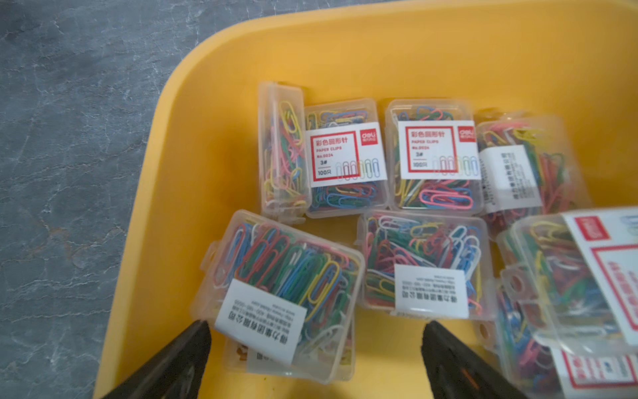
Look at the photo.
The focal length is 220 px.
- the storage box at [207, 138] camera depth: 121 millimetres
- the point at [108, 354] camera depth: 75 millimetres
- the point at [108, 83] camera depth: 205 millimetres
